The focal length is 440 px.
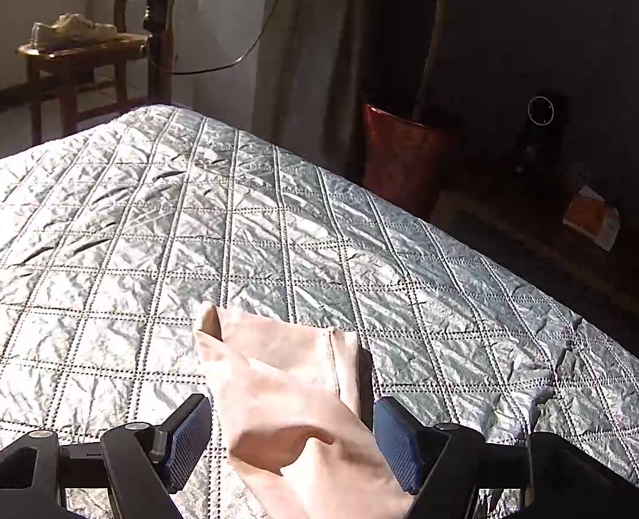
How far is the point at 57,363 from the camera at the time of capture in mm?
248

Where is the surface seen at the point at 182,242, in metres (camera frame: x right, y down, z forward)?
(-0.118, -0.016, 0.371)

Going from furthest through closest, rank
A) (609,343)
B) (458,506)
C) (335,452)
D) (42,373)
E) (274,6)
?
(274,6), (609,343), (42,373), (335,452), (458,506)

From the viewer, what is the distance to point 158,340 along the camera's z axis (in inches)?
11.04

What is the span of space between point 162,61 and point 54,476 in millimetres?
1108

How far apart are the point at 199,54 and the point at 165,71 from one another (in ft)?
0.493

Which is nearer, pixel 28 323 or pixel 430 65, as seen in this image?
pixel 28 323

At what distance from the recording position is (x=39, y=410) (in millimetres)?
217

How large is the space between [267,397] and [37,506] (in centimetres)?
17.6

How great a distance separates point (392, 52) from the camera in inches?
37.15

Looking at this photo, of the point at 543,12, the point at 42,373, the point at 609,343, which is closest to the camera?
the point at 42,373

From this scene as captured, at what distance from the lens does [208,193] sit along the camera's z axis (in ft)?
1.448

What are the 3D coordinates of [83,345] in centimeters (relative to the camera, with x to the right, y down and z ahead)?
(-15.9, 5.5, 26.4)

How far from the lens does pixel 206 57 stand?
1.113 m

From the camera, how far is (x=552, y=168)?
902 millimetres

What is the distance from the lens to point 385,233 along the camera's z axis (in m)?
0.433

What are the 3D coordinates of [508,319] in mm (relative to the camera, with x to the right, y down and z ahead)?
(163, 49, 356)

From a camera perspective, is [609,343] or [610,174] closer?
[609,343]

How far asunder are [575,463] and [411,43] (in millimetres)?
1001

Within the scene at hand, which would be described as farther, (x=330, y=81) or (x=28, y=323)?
(x=330, y=81)

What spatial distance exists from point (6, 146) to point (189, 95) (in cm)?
88.3

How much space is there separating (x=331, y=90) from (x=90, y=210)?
2.546 ft

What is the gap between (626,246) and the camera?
0.802m
